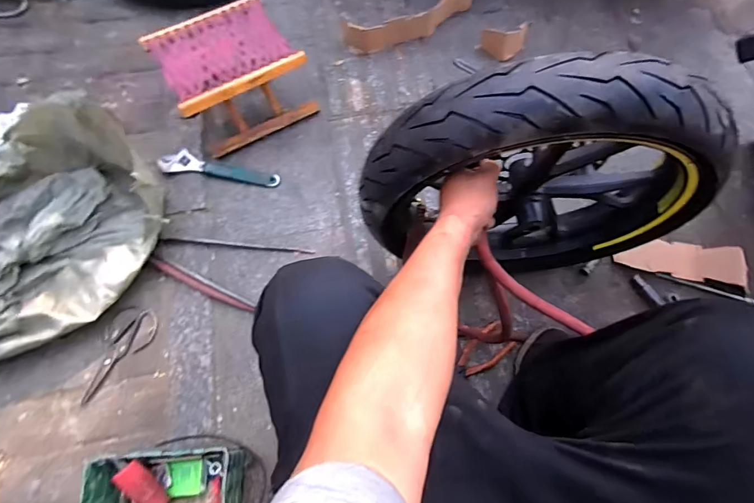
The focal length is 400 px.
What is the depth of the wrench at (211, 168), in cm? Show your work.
Opposite edges: (158, 159), (279, 176)
Physical span across the line of sight ≈ 29.8 cm
Apparent span = sqrt((279 - 158)^2 + (176 - 159)^2) = 122 px
Depth = focal length * physical span / apparent span = 400 * 29.8 / 122 = 97.7 cm
